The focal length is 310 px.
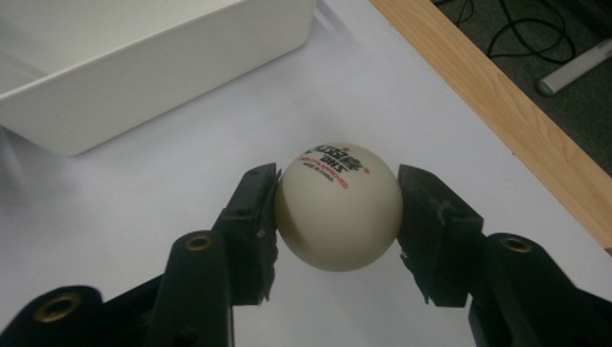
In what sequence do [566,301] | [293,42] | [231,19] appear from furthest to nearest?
[293,42] > [231,19] > [566,301]

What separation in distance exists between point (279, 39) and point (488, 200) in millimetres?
254

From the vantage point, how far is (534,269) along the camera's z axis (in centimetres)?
6.0

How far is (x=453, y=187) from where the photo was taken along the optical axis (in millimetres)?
304

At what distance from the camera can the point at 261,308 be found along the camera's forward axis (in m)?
0.247

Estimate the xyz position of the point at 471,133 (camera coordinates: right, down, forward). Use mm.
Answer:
(174, -41, 328)

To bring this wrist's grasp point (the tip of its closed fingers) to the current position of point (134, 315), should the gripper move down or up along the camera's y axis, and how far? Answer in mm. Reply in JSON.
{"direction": "down", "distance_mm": 24}

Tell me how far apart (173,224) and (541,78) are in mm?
1410

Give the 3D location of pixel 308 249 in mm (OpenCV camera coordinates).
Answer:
(1, 21, 89)

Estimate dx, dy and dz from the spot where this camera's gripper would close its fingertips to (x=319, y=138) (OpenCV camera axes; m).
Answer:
(0.005, -0.041, 0.193)

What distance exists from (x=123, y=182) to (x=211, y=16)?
15.6 centimetres

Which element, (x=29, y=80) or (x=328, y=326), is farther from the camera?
(x=29, y=80)

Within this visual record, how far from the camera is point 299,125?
30.7 centimetres

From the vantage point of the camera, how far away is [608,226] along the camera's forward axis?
32.9 centimetres

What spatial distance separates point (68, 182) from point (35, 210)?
0.031m

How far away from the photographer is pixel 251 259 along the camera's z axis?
76 millimetres

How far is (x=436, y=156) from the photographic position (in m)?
0.313

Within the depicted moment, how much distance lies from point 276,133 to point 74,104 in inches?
6.22

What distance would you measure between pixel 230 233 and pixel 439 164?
0.281 meters

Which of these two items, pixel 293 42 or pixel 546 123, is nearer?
pixel 293 42

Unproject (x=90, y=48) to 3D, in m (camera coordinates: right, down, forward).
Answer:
(-0.200, -0.116, 0.290)

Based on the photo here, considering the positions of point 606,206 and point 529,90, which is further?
point 529,90

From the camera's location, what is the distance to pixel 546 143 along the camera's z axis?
0.358 meters

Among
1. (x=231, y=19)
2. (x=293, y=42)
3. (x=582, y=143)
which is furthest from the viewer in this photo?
(x=582, y=143)

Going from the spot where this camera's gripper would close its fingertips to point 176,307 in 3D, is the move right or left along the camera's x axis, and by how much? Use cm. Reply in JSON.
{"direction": "left", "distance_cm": 3.1}

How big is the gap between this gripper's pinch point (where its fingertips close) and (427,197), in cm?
3.9

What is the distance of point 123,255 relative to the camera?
24.8 centimetres
